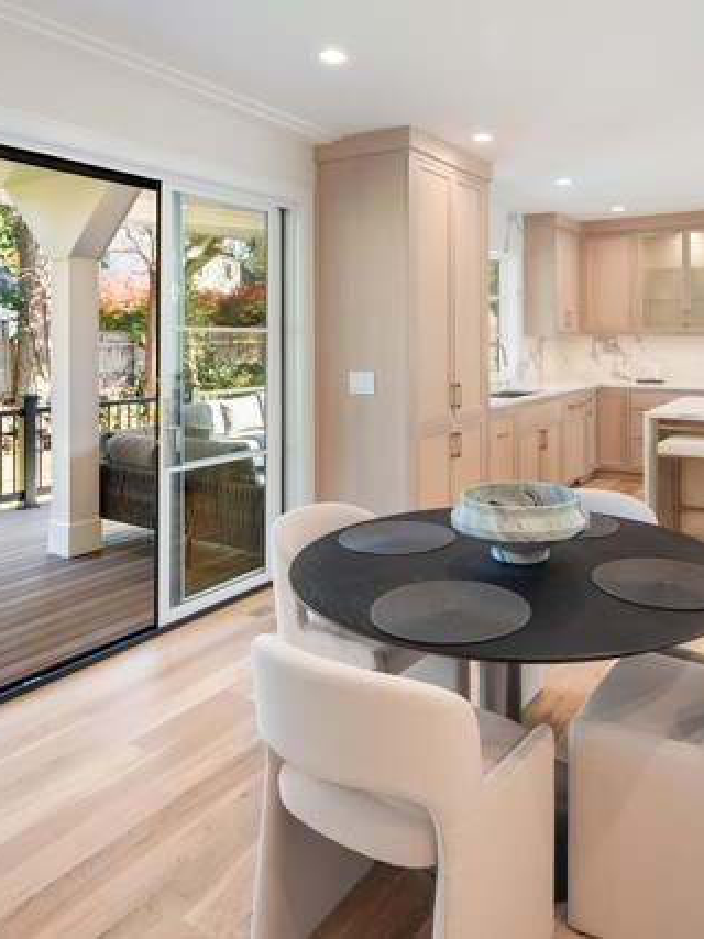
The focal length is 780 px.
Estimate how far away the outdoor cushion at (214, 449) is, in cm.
396.7
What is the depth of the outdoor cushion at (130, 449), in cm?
509.2
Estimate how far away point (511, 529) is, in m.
1.94
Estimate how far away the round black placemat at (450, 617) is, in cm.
172.9
